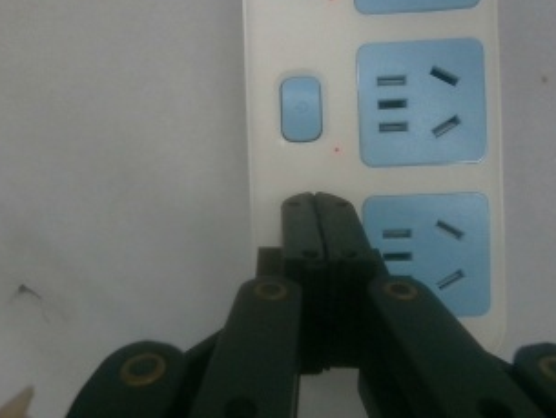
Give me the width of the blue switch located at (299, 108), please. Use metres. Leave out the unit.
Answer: 0.011
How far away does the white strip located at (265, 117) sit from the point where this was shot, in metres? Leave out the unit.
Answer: 0.111
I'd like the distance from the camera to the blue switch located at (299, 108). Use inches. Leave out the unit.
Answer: 4.3
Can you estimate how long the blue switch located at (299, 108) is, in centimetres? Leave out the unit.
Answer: 1.8
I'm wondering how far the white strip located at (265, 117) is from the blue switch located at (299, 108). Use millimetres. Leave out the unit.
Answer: 10
